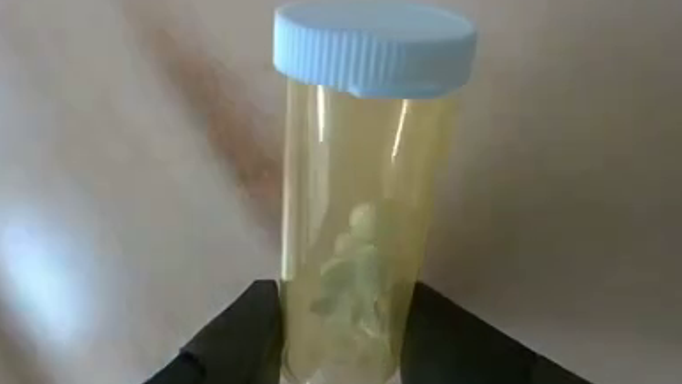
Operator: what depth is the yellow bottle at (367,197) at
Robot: That's 8.6 centimetres.
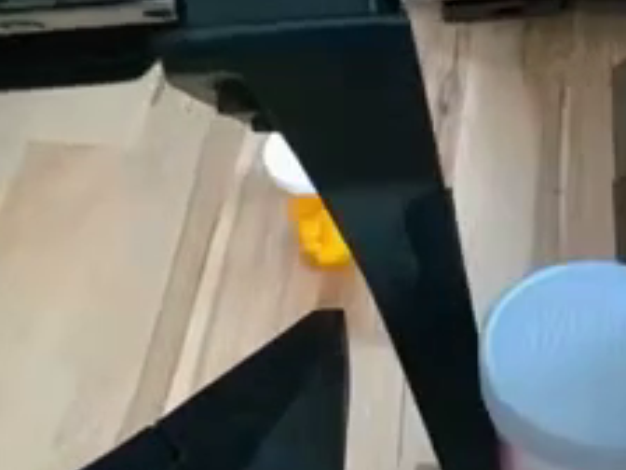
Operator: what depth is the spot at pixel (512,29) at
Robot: That's 38.2 centimetres.
